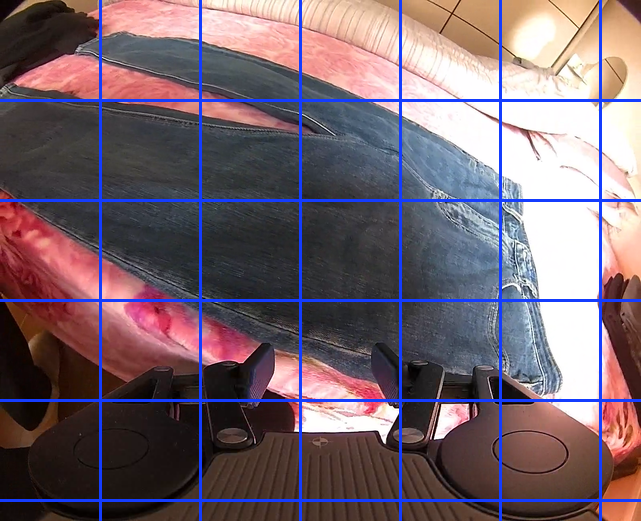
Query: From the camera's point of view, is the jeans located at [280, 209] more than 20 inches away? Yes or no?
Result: No
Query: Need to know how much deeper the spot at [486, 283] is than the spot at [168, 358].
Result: My estimate is 1.5 inches.
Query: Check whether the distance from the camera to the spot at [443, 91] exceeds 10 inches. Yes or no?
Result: Yes
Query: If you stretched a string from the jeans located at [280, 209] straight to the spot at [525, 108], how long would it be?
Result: About 36.4 inches apart.
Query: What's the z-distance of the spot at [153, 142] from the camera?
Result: Approximately 9.6 inches.
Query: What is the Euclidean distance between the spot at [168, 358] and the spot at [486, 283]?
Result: 12.7 inches or so.
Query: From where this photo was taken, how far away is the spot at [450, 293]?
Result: That's 10.0 inches.
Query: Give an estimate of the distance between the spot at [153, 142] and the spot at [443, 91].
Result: Straight line: 30.4 inches.
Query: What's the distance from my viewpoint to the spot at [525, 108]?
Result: Its depth is about 25.0 inches.
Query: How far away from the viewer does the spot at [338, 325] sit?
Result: Depth: 8.3 inches.
